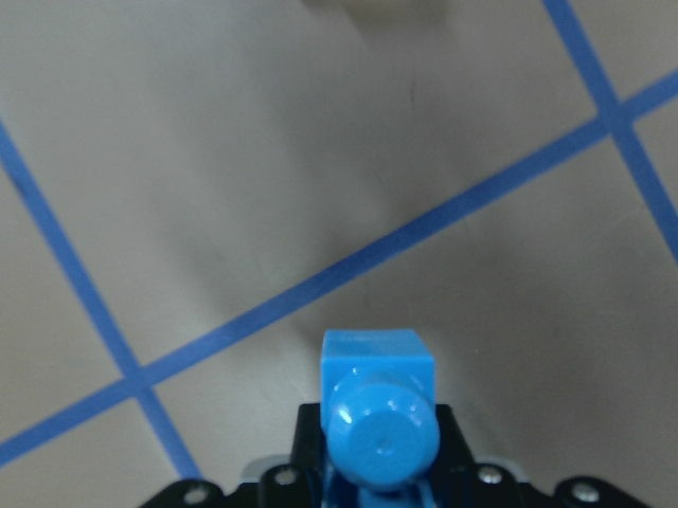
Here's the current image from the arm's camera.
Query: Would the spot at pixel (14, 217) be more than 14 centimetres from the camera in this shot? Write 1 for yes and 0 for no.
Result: 1
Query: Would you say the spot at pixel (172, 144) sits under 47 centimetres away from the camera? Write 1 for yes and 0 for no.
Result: 1
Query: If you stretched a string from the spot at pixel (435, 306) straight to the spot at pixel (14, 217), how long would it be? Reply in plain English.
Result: The Euclidean distance from the spot at pixel (435, 306) to the spot at pixel (14, 217) measures 19.3 centimetres.
